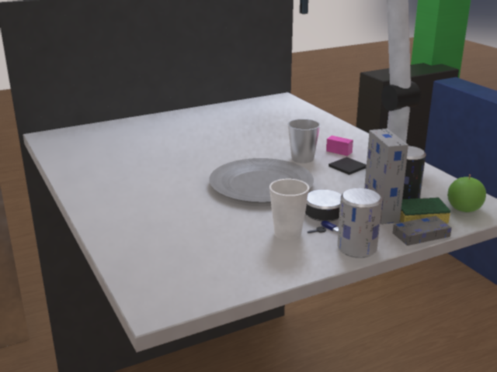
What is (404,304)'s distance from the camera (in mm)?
2539

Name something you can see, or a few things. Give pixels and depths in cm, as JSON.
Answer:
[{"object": "box", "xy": [422, 230], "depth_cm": 119.8}, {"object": "cup", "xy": [303, 139], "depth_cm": 151.2}]

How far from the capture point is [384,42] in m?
6.854

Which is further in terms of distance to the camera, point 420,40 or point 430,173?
point 420,40

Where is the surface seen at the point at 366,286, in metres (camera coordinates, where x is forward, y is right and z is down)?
(2.657, 0.497, 0.425)

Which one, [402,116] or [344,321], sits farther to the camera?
[344,321]

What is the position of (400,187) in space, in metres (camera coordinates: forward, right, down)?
(1.237, 0.298, 0.004)

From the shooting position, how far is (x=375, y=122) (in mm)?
3127

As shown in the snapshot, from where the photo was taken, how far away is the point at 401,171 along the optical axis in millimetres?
1222

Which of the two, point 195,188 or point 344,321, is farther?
point 344,321

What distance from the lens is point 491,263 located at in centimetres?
265.9

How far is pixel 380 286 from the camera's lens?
265.7cm

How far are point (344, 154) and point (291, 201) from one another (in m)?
0.470

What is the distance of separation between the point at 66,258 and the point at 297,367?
34.75 inches

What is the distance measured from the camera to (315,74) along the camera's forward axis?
568.8 cm

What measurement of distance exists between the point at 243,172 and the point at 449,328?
1.333 metres

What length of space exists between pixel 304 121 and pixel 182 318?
2.391 feet

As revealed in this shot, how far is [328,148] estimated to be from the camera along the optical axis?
1607 mm
